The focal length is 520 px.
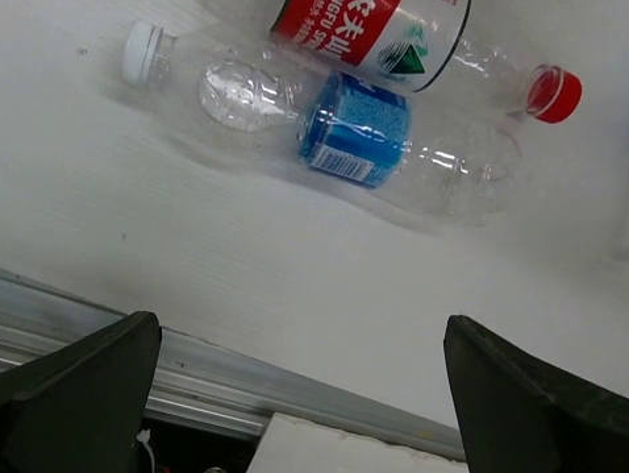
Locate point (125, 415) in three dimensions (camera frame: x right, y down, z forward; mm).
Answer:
(-47, 44, 125)

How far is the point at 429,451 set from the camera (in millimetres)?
422

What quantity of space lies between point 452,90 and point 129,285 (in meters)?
0.242

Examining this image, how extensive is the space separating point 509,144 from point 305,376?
0.721 ft

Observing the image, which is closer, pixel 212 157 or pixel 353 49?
pixel 353 49

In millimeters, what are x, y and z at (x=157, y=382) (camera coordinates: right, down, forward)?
(-108, 100, 349)

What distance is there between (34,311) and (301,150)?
193 mm

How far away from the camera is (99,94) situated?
293 millimetres

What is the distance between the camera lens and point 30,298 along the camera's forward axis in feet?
1.034

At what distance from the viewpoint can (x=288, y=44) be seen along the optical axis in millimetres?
309

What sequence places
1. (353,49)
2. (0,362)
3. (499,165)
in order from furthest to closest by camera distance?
1. (499,165)
2. (0,362)
3. (353,49)

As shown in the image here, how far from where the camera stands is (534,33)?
1.140 ft

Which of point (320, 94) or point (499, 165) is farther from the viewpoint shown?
point (499, 165)

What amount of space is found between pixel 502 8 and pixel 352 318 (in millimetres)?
227

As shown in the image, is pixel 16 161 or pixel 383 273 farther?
pixel 383 273

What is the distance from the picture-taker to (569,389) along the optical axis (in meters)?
0.088

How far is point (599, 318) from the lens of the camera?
0.428m

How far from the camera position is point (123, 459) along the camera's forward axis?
4.86 inches

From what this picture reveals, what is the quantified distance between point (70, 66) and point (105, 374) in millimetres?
227

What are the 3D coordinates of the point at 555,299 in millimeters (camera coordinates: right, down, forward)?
(195, 51, 411)

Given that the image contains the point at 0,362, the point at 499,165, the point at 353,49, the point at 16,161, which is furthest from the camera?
the point at 499,165

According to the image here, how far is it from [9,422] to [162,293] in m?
0.256

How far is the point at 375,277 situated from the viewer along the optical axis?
36.6cm
